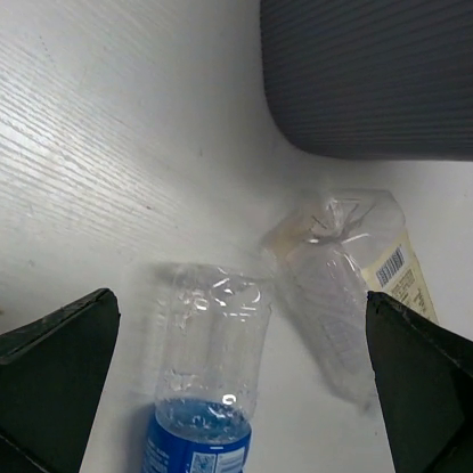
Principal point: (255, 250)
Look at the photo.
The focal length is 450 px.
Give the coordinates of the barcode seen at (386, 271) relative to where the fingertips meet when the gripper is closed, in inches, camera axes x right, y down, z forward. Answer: (3.7, -0.1, 6.1)
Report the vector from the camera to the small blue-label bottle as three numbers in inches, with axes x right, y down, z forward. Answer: (-1.2, 4.0, 10.0)
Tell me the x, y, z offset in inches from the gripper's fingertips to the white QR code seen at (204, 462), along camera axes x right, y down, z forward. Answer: (-0.9, 4.1, 4.0)
